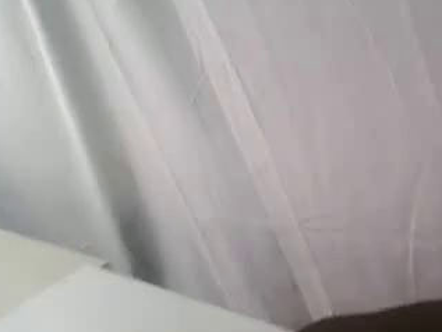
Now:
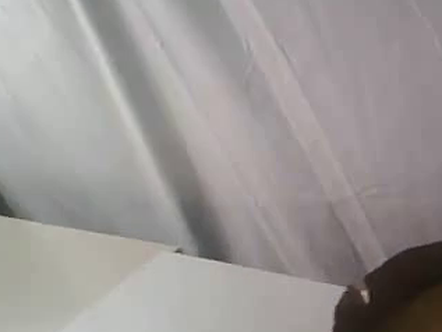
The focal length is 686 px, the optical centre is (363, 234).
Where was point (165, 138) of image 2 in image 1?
[106, 143]
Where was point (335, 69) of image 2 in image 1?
[286, 95]
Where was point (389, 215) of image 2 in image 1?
[330, 249]
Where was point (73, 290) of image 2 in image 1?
out of view
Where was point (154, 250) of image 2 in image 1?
[78, 262]
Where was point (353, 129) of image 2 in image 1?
[300, 158]
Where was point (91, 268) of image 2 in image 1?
[13, 271]
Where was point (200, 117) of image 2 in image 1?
[144, 127]
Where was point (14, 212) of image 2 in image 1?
out of view
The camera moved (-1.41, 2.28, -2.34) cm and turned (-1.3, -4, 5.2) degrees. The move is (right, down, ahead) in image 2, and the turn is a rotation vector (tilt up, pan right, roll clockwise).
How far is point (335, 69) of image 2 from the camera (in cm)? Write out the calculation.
Match in image 1: (286, 95)
Lens distortion: small
Without the rotation = (286, 95) rotated by (1.3, 4, -5.2) degrees = (321, 85)
Shift in y = 85 - 69 = 16 px
Pixels from centre = 85 - 234 = -149 px
Depth = (focal length * move down - pixels from centre * move ahead) / shift = (686 * 2.28 - (-149) * (-2.34)) / 16 = (1564.08 - 348.66) / 16 = 1215.42 / 16 = 76.0 cm
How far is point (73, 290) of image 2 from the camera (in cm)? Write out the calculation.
Match in image 1: out of view, so can't triangulate
Estimated depth ≈ 114.5 cm
